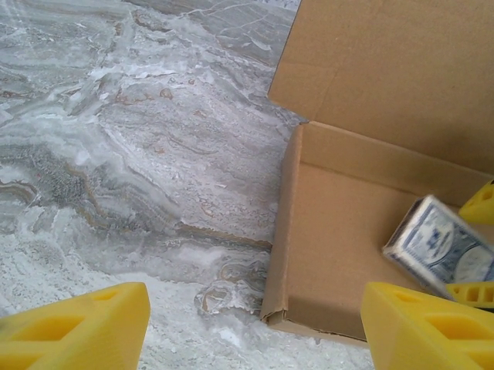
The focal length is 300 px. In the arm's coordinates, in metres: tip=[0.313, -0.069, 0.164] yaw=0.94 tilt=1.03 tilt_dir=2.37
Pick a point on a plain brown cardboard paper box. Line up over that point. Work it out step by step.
Plain brown cardboard paper box: at (394, 75)
Spot straight below the gripper: (207, 342)
Offset right in the image: about 0.110 m
Offset up in the image: about 0.167 m
Image right, in the arm's axes = (cos(yaw), sin(yaw)) = (cos(0.94), sin(0.94)) = (0.590, 0.808)
Image up, in the arm's axes = (-sin(yaw), cos(yaw)) = (-0.808, 0.590)
Move = offset right * image right + offset up * image up = 0.110 * (0.590, 0.808) + 0.167 * (-0.808, 0.590) = (-0.070, 0.187) m
Goal = tip + move = (0.313, -0.069) + (-0.070, 0.187) = (0.243, 0.118) m
Length of the move = sqrt((-0.070)^2 + 0.187^2) = 0.200 m
Lined up before moving (within 0.02 m)? 0.200 >= 0.02, so no
